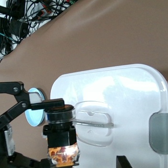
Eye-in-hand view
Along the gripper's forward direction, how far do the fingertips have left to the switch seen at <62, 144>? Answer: 6.2 cm
